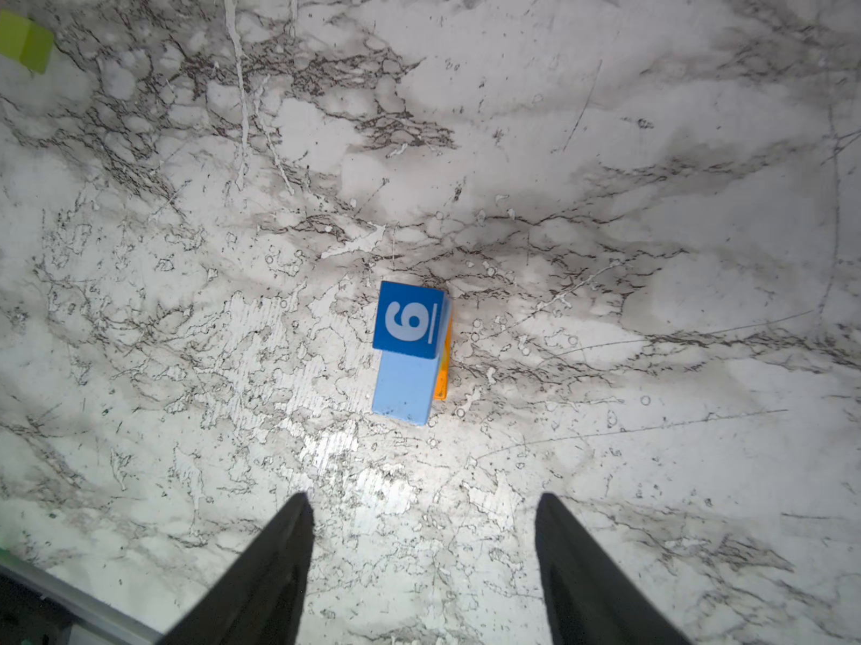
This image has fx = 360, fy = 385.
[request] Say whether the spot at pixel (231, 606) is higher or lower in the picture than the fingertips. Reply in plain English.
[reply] In the picture, the spot at pixel (231, 606) appears lower than the fingertips.
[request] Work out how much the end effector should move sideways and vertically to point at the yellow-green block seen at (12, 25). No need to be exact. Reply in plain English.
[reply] For a straight-on approach to the yellow-green block seen at (12, 25), shift the end effector 12 inches to the left and 6 inches up.
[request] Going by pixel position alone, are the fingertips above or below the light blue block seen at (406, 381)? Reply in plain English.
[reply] The fingertips appear below the light blue block seen at (406, 381) in the camera image.
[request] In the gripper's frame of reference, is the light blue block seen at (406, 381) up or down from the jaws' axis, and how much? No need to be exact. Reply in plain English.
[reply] The TCP, moving up or down in the tool frame to center on the light blue block seen at (406, 381), needs to go 1 inch down.
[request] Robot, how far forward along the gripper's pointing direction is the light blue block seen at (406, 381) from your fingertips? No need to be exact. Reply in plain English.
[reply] Measured along the approach axis, the fingertips are short of the light blue block seen at (406, 381) by 3 inches.
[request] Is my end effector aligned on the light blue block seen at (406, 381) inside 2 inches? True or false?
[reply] true
